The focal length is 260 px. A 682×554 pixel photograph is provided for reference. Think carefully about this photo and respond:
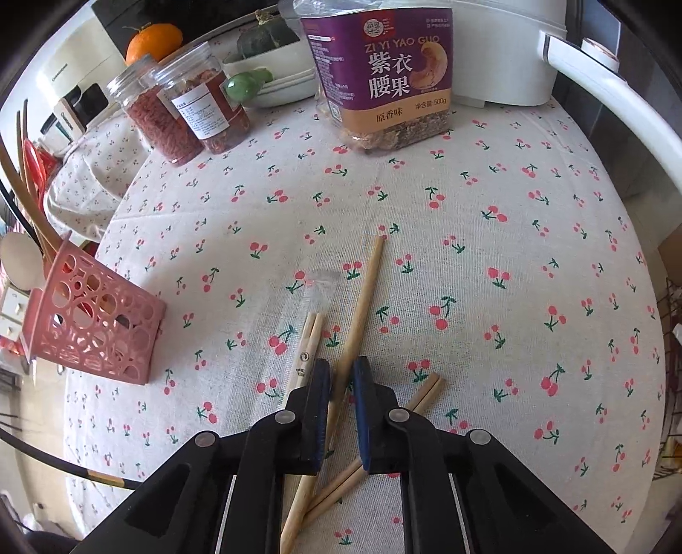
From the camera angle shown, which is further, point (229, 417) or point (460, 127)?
point (460, 127)

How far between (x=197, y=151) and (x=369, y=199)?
0.220 meters

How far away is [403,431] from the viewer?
2.79 inches

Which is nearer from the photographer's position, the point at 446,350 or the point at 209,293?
the point at 446,350

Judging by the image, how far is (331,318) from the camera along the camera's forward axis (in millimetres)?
139

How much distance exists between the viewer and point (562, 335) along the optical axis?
4.23 inches

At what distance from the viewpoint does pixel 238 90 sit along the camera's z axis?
0.160m

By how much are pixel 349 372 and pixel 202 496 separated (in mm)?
91

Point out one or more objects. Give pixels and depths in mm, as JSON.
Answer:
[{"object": "cashew jar", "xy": [379, 77], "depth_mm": 113}, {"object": "long wooden chopstick", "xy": [363, 307], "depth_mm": 135}]

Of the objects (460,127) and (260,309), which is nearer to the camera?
(260,309)

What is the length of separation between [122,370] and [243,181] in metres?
0.175

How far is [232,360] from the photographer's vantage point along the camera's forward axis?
5.56 inches

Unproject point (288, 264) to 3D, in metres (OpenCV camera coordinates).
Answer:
(-0.033, -0.022, 0.156)

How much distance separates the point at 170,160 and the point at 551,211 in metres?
0.376

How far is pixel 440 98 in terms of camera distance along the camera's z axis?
140mm

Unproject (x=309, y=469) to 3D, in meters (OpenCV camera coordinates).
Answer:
(-0.010, 0.049, 0.064)

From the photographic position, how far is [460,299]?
0.129m

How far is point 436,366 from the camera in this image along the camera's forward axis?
0.392ft
